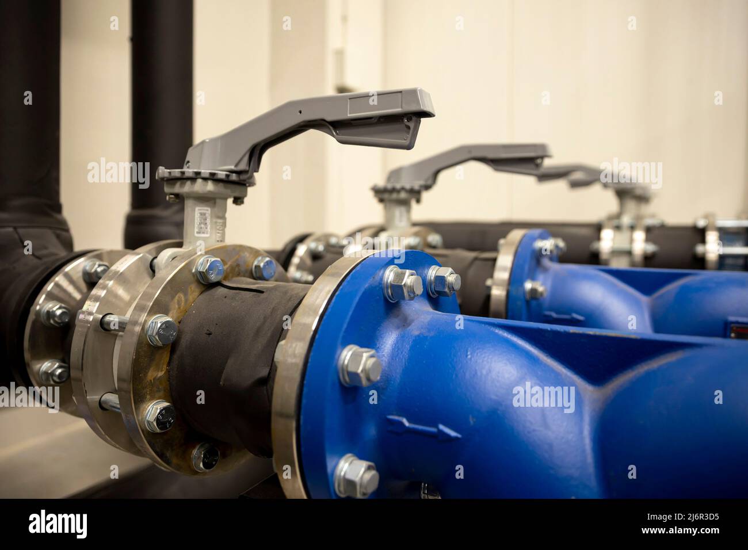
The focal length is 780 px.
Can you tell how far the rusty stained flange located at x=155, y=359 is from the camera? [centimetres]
66.1
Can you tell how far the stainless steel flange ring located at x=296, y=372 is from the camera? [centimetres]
54.4
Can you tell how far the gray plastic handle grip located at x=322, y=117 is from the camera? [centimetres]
66.6
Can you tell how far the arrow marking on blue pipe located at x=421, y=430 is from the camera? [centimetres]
56.9
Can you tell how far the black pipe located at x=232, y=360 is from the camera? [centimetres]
62.3
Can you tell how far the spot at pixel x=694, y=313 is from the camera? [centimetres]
87.2
